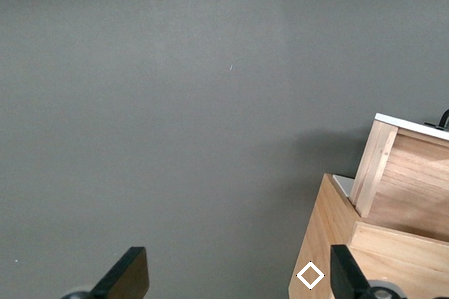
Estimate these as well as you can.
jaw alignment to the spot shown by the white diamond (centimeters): 9.2 to the right, 17.6 down
